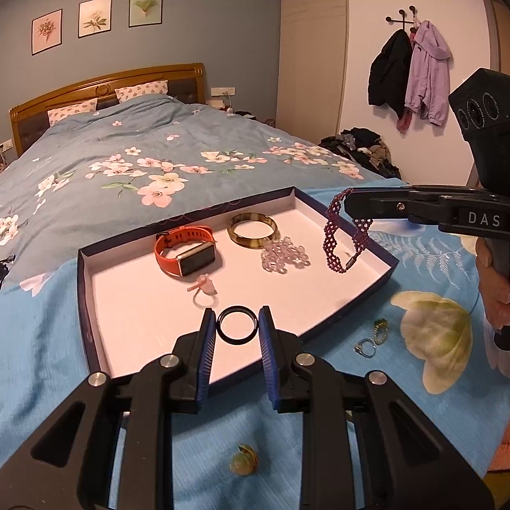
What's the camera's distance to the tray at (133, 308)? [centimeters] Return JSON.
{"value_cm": 20.7}
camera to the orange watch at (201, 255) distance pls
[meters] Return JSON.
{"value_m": 0.238}
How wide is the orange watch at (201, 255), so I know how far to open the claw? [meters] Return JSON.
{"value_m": 0.062}
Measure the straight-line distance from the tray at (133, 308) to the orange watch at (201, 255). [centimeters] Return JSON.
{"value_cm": 8.4}
